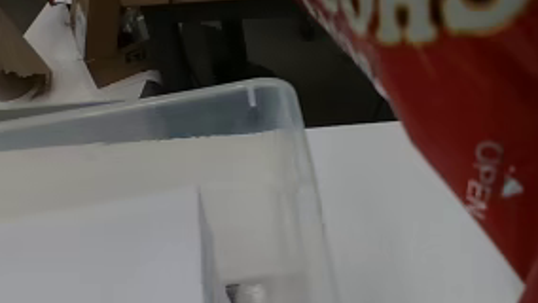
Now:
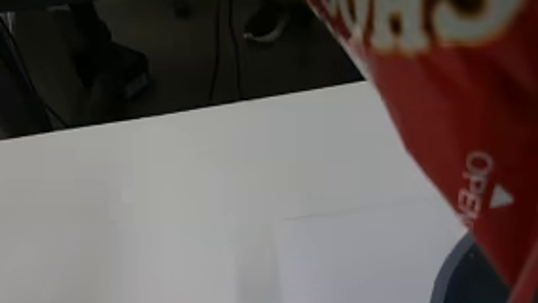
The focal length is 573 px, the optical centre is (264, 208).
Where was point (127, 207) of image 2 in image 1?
[389, 198]
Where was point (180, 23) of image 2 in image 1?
[307, 46]
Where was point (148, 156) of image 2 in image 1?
[401, 156]
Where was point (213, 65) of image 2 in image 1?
[337, 88]
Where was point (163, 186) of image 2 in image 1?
[421, 183]
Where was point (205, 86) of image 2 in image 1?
[330, 107]
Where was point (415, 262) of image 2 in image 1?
out of view
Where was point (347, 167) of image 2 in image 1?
out of view
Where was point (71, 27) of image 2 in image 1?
[217, 42]
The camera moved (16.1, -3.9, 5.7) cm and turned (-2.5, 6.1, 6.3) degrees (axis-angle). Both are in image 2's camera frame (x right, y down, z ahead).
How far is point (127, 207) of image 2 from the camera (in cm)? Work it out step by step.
Match in image 1: (389, 198)
Lens distortion: small
With the camera's turn undone = (389, 198) rotated by (2.5, -6.1, -6.3) degrees = (323, 163)
Parallax in x = 323 - 127 = 196 px
Pixels from centre = 323 - 264 = 59 px
Depth = (focal length * move right - pixels from centre * move ahead) / parallax = (573 * 16.1 - 59 * 5.7) / 196 = (9225.3 - 336.3) / 196 = 8889 / 196 = 45.4 cm
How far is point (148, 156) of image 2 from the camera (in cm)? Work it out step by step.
Match in image 1: (401, 156)
Lens distortion: small
With the camera's turn undone = (401, 156) rotated by (2.5, -6.1, -6.3) degrees = (331, 121)
Parallax in x = 331 - 148 = 183 px
Pixels from centre = 331 - 264 = 67 px
Depth = (focal length * move right - pixels from centre * move ahead) / parallax = (573 * 16.1 - 67 * 5.7) / 183 = (9225.3 - 381.9) / 183 = 8843.4 / 183 = 48.3 cm
